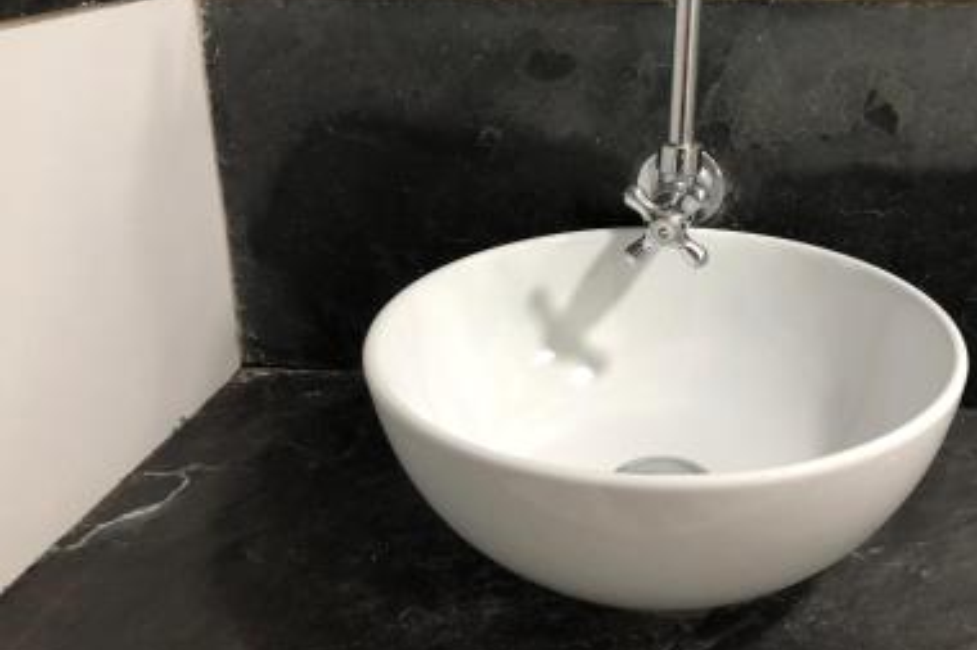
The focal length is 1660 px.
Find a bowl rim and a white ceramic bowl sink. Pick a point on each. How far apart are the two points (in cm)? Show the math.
Bowl rim: at (672, 484), depth ≈ 81.1 cm
White ceramic bowl sink: at (664, 394), depth ≈ 108.9 cm
Gap across the image ≈ 1.2 cm
Depth gap = 108.9 - 81.1 = 27.8 cm
Total distance = sqrt(gap across the image^2 + depth gap^2) = sqrt(1.2^2 + 27.8^2) = 27.8 cm
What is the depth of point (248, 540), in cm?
99.1
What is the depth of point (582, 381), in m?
1.088
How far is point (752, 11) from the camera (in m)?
1.085
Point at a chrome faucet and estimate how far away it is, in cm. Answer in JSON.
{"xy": [682, 155], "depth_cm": 105.7}
